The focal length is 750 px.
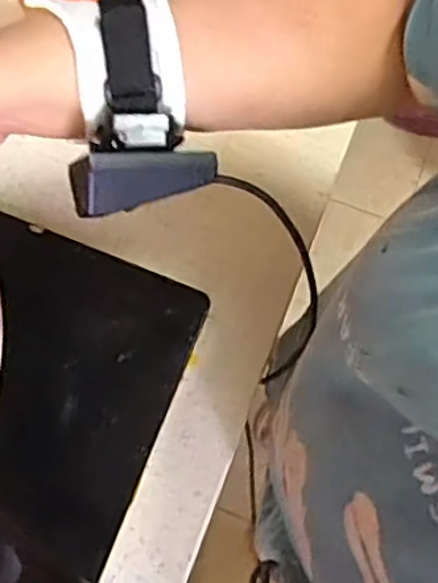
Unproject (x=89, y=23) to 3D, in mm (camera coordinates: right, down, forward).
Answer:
(-62, -129, 345)

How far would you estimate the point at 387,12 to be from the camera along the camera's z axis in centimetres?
34.8

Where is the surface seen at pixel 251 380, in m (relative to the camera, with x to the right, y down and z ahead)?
(0.026, 0.068, 0.633)

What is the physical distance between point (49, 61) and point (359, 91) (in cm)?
15.3

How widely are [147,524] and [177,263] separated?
0.651ft

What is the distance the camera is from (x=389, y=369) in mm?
323

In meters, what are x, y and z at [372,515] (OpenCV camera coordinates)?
(0.067, 0.094, 0.348)

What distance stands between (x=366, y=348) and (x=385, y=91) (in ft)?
0.42

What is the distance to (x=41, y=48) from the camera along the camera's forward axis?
0.35 m

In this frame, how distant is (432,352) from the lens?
298 millimetres

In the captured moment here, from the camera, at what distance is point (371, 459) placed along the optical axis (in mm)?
360

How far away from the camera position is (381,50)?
13.94 inches

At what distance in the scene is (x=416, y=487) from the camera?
0.33m

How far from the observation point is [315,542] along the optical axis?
402 mm

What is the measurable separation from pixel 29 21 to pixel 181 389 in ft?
1.14

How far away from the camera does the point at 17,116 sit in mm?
364
